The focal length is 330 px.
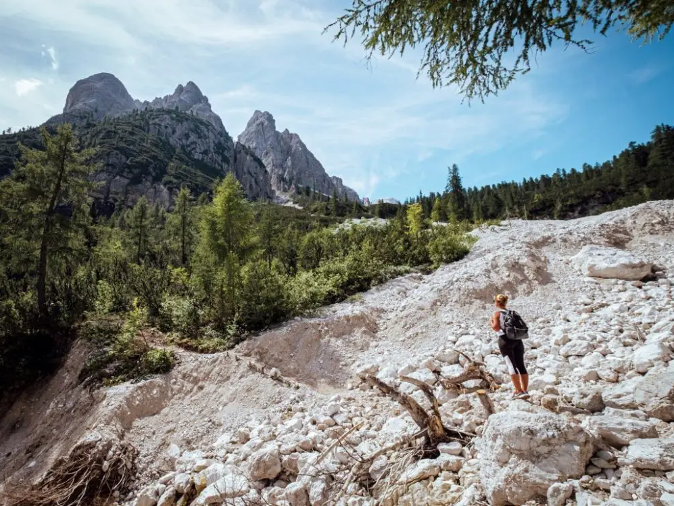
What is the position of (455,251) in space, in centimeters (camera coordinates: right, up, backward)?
(618, 7, -1710)

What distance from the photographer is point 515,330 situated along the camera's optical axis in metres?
5.33

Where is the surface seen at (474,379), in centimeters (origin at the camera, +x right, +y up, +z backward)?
(261, -240, -623)

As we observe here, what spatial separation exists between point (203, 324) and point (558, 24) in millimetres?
11547

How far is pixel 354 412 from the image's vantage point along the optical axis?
6.19m

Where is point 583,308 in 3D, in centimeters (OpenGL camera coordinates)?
(628, -143, -839)

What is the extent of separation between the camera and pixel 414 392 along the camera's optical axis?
249 inches

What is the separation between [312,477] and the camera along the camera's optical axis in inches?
174

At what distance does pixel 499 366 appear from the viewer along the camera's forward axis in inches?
254

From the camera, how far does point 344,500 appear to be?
3.98 m

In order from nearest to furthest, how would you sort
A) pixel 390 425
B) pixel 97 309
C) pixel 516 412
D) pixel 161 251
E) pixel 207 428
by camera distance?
pixel 516 412 → pixel 390 425 → pixel 207 428 → pixel 97 309 → pixel 161 251

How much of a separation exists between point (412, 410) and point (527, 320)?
5.92 meters

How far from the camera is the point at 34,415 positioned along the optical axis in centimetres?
918

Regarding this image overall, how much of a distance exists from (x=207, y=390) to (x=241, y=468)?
10.6ft

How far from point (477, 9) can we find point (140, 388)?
957cm

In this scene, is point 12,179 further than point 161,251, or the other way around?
point 161,251

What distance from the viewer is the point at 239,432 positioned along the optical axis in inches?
245

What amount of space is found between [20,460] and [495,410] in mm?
10259

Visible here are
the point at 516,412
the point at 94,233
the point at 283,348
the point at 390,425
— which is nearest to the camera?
the point at 516,412

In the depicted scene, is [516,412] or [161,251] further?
[161,251]

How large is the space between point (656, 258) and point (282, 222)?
59308 mm

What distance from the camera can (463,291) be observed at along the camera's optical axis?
1073cm

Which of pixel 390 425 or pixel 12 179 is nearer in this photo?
pixel 390 425
